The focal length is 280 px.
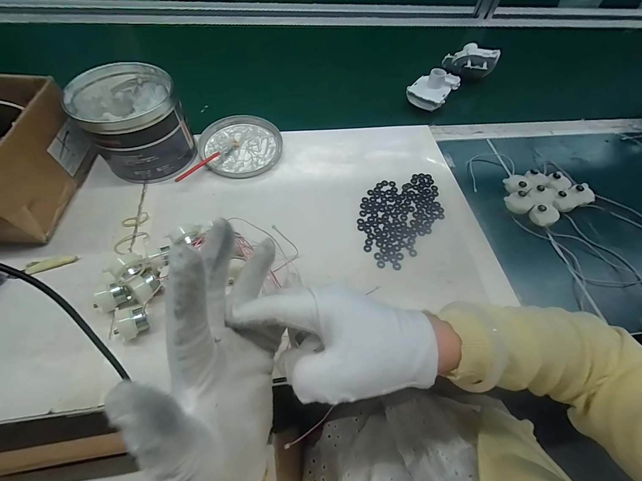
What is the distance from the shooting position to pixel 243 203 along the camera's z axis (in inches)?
15.99

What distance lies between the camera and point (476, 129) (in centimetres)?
50.8

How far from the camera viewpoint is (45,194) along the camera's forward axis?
341 mm

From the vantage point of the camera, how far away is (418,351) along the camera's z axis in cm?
18.9

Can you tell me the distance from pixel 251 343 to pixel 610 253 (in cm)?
48.8

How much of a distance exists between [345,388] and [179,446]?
90 mm

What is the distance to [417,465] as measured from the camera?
0.30 metres

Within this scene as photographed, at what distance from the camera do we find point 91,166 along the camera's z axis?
16.33 inches

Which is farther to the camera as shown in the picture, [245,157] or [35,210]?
[245,157]

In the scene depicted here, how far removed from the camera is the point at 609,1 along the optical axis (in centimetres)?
107.9

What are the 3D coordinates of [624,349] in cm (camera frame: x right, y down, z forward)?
(25.9, 9.3, 23.8)

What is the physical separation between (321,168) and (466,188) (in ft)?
0.75

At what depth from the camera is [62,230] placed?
1.176 feet

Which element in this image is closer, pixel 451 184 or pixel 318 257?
pixel 318 257

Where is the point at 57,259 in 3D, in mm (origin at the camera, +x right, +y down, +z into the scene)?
(-320, 23, 339)

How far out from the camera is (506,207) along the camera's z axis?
1.324 feet

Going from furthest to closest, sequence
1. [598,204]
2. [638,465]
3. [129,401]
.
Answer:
[598,204]
[638,465]
[129,401]

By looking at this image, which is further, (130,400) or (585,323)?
(585,323)

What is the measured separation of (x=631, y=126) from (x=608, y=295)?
388 mm

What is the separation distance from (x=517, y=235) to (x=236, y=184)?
41.4 centimetres

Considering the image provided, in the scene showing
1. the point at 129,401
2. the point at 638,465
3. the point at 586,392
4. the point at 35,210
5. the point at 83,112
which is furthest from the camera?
the point at 83,112

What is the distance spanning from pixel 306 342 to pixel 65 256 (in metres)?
0.34

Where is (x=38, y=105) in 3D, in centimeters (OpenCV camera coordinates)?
(-33.1, -15.9, 32.7)
